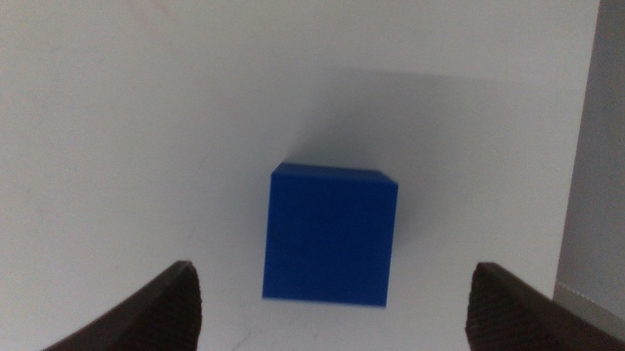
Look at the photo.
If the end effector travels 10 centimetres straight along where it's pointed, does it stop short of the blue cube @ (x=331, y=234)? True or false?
False
